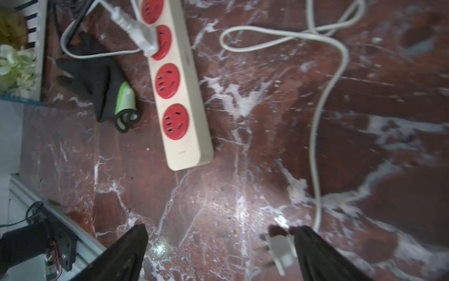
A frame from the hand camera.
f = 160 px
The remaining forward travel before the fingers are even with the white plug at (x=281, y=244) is 1.0 inches.
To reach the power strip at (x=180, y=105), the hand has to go left.
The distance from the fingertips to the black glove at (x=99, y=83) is 11.3 inches.
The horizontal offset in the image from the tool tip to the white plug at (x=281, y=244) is 2.1 inches right.
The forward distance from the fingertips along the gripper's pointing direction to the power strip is 4.1 inches.
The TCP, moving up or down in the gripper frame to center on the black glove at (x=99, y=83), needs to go 2.1 inches up.
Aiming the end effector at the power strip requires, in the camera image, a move up.
